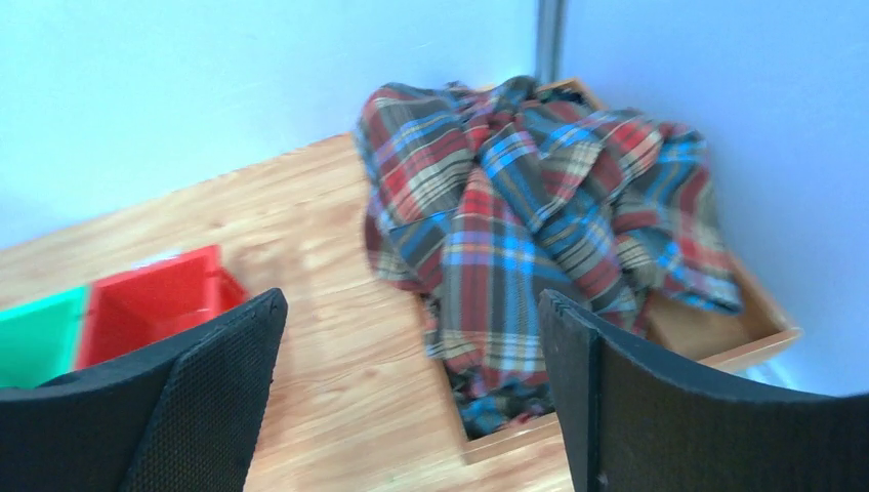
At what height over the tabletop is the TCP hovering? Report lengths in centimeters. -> approx. 24.8 cm
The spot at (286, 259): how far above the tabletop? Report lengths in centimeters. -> approx. 0.0 cm
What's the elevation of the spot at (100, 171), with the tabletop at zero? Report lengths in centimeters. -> approx. 5.9 cm
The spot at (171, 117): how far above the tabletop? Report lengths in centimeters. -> approx. 9.5 cm
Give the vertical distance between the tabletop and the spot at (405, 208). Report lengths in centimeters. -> approx. 14.3 cm
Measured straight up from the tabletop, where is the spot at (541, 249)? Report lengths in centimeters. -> approx. 12.9 cm
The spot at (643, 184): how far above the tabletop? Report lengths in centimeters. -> approx. 11.2 cm
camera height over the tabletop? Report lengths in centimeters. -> approx. 38.0 cm
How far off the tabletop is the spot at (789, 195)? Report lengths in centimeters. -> approx. 10.3 cm
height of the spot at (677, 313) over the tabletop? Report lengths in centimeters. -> approx. 4.0 cm
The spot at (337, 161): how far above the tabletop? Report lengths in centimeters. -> approx. 0.0 cm
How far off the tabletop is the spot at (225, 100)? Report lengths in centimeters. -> approx. 9.5 cm
